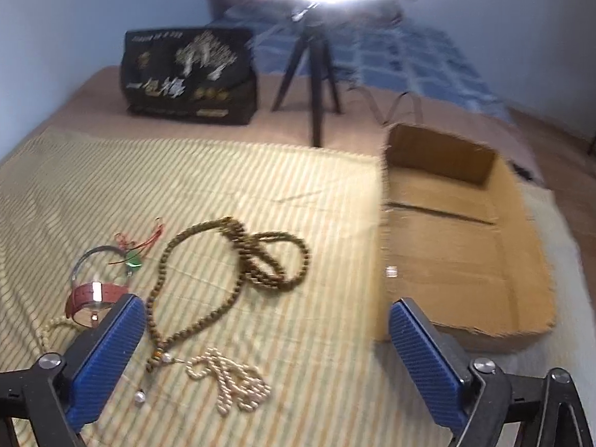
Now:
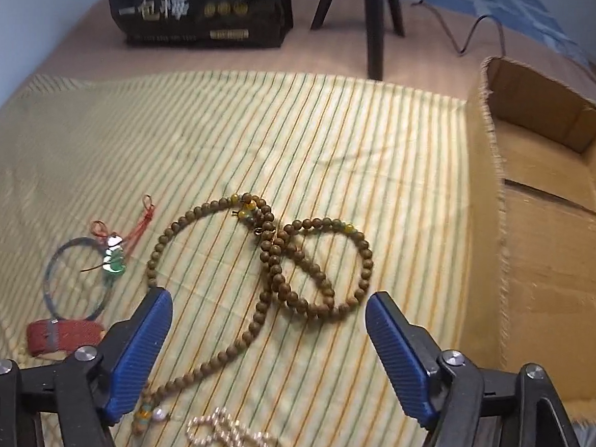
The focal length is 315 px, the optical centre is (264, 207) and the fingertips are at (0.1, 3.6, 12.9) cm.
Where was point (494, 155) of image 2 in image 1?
[384, 190]
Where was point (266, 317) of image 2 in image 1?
[242, 289]
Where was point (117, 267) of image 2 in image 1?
[136, 263]
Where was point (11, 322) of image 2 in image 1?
[35, 309]
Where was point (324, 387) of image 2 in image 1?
[282, 331]
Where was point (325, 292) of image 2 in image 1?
[279, 273]
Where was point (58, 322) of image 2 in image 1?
[101, 284]
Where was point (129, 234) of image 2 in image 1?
[145, 242]
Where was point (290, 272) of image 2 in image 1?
[257, 263]
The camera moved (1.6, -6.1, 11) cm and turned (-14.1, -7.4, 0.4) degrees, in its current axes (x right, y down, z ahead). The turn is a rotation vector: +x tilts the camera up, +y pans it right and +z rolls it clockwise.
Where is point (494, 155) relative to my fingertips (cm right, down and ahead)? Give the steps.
Same point in image 1: (384, 190)
Lens distortion: too large to triangulate
Estimated depth ≈ 14.1 cm
Right of the camera ≈ 13.0 cm
Down from the camera ≈ -2.9 cm
Offset = (right, down, depth) - fingertips = (13.0, -2.9, 14.1) - (0.1, 3.6, 12.9) = (12.9, -6.5, 1.2) cm
Would the fingertips close on that exact spot? no
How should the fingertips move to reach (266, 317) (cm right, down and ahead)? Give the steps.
Same point in image 1: (242, 289)
Lens distortion: small
Without the rotation = (242, 289) rotated by (14.1, 7.4, -0.4) degrees = (283, 210)
Disparity in y = 210 - 317 = -107 px
Pixels from centre = 210 - 207 = 3 px
Depth = (focal length · move down - pixels from centre · move ahead) / disparity = (315 · (-6.1) - 3 · 11) / (-107) = (-1921.5 - 33) / (-107) = -1954.5 / (-107) = 18.3 cm
Right of the camera ≈ 0.1 cm
Down from the camera ≈ 6.7 cm
Offset = (right, down, depth) - fingertips = (0.1, 6.7, 18.3) - (0.1, 3.6, 12.9) = (0.0, 3.1, 5.4) cm
Would the fingertips close on that exact spot? no
